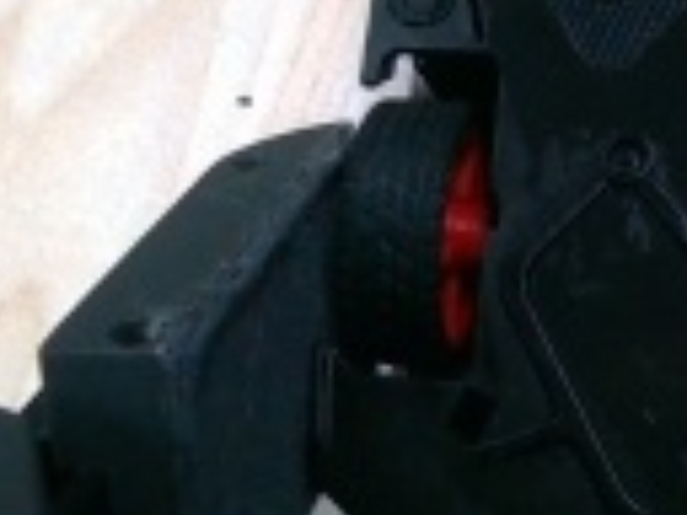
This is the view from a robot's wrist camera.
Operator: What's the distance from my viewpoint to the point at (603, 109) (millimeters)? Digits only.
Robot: 81
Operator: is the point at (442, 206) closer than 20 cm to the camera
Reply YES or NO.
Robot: YES
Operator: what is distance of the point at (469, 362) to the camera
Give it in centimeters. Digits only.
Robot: 8.7
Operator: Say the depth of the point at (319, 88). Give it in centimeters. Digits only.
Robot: 13.4
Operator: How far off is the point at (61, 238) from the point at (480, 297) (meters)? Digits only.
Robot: 0.065
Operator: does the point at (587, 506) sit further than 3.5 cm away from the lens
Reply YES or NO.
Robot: YES
